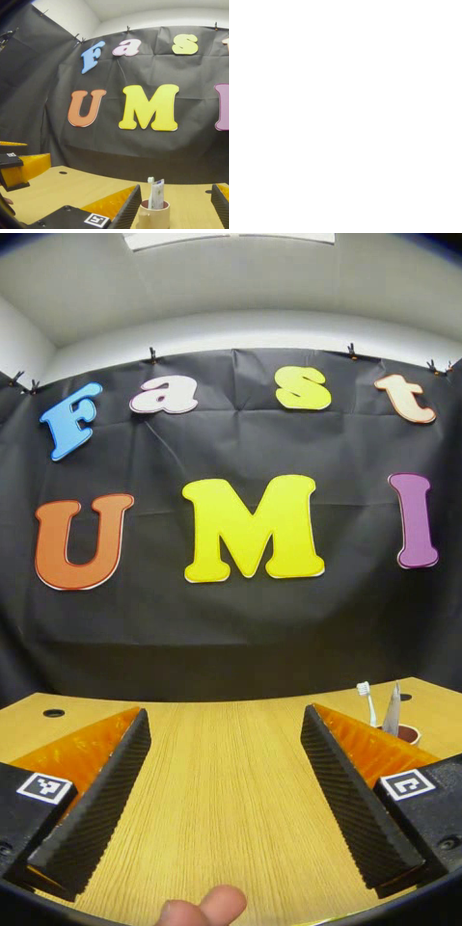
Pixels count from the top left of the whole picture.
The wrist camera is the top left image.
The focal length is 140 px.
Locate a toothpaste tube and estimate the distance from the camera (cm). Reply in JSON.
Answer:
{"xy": [157, 194], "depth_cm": 27.7}

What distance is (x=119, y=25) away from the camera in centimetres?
138.5

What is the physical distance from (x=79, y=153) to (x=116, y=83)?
59.9 centimetres

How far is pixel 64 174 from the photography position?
811 millimetres

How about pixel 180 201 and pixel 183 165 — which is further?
pixel 183 165

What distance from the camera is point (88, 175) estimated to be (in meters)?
0.844

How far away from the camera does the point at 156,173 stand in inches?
27.13

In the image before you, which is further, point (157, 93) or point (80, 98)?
point (80, 98)

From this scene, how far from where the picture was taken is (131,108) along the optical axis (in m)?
0.844

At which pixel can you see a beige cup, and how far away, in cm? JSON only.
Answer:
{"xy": [154, 221], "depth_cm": 23.3}

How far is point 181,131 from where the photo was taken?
656 mm

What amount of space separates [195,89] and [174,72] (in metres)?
0.202

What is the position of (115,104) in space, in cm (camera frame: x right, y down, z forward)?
(0.7, -6.9, 91.5)

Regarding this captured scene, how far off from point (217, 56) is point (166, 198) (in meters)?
1.036

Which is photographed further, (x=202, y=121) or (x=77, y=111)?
(x=77, y=111)

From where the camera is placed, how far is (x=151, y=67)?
0.905m

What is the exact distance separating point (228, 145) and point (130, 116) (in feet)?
1.916

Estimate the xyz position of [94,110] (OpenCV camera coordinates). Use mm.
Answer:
(-146, -32, 991)

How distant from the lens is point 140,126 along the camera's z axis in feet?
2.555
